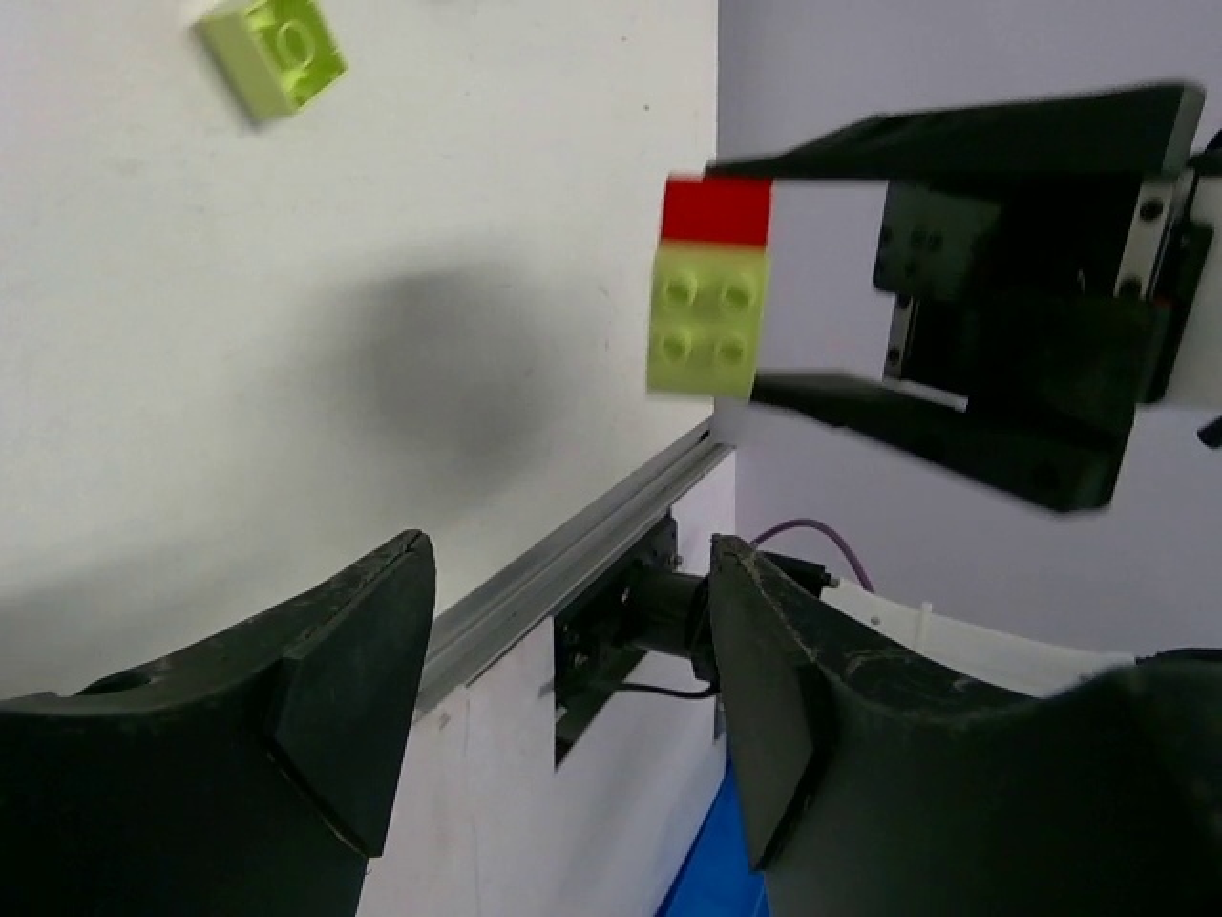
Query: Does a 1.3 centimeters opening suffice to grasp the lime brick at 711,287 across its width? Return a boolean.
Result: False
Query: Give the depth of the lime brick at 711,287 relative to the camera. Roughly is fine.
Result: 21 centimeters.
